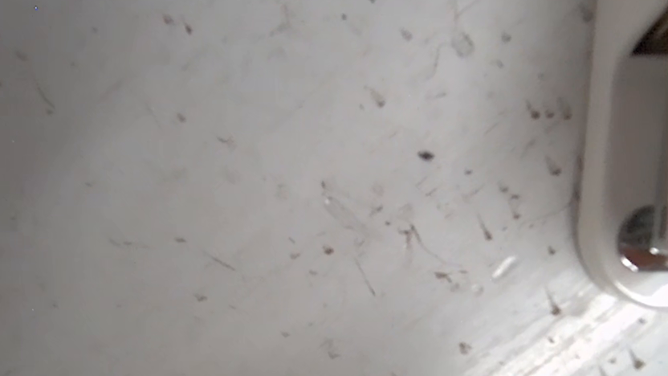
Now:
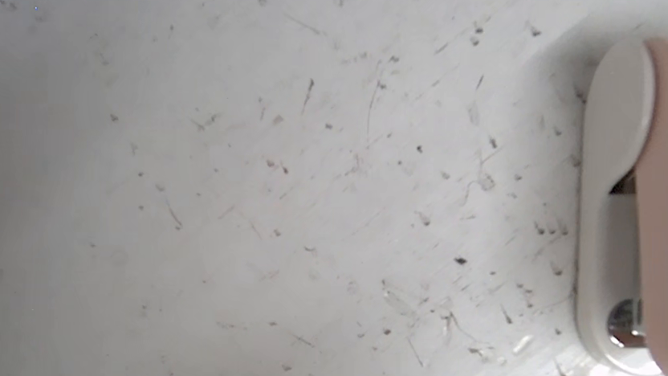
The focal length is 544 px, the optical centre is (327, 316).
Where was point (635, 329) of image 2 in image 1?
[655, 247]
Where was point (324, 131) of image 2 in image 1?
out of view
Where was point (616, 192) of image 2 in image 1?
[640, 52]
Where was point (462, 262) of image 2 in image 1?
[427, 157]
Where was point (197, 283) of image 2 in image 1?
[80, 186]
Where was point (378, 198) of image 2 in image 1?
[315, 68]
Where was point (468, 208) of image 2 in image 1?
[437, 82]
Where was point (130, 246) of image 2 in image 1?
out of view
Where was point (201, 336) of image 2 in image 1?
[90, 256]
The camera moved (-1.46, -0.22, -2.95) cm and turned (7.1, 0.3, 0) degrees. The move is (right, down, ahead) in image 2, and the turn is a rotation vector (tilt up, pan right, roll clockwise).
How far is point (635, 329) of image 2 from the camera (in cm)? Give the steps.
In image 1: (655, 247)
Lens distortion: small
Without the rotation = (655, 247) rotated by (-7.1, -0.3, 0) degrees = (649, 315)
Disparity in x = 649 - 635 = 14 px
Pixels from centre = 649 - 327 = 322 px
Depth = (focal length * move right - pixels from centre * move ahead) / disparity = (544 * (-1.46) - 322 * (-2.95)) / 14 = (-794.24 - (-949.9)) / 14 = 155.66 / 14 = 11.1 cm
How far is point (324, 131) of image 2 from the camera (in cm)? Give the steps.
In image 1: out of view, so can't triangulate
Depth ~ 12.7 cm
